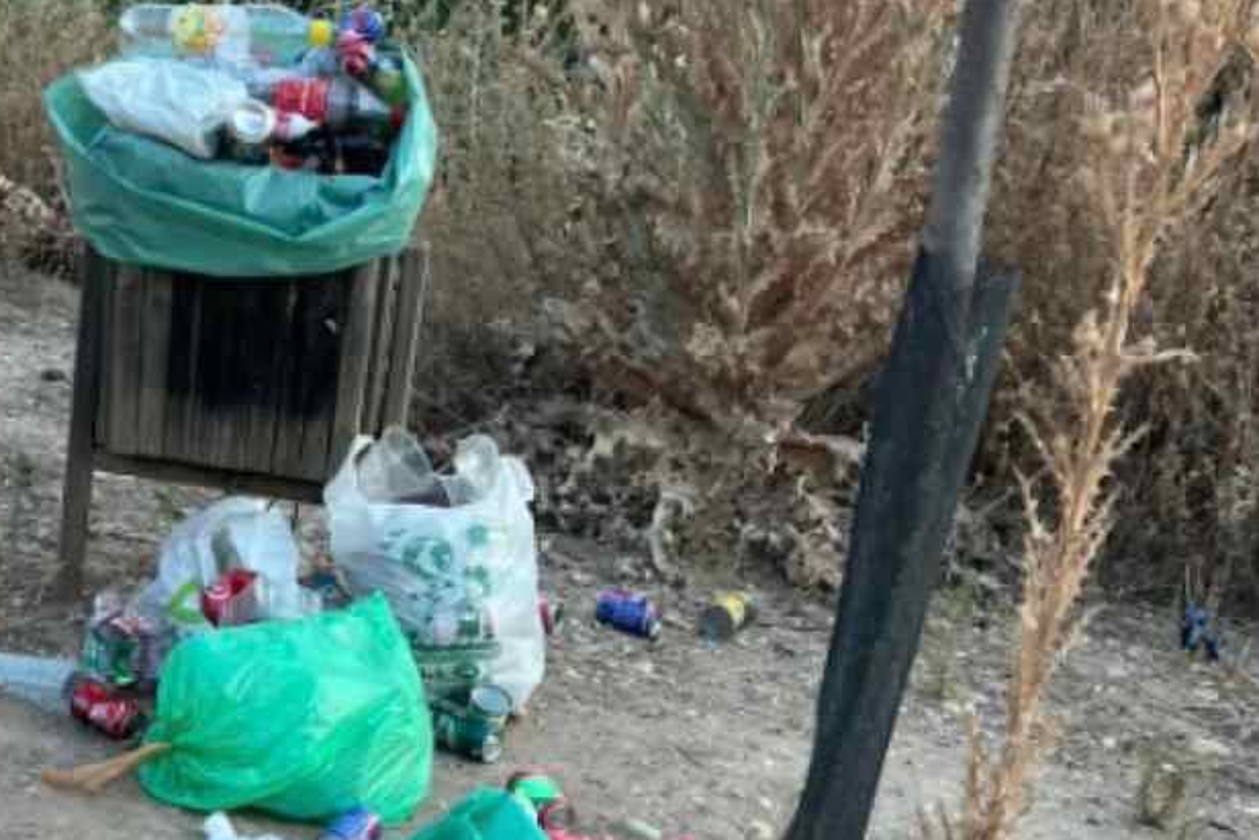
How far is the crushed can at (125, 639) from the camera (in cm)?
415.6
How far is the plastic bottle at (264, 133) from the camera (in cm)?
436.7
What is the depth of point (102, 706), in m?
4.090
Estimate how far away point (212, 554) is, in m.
4.387
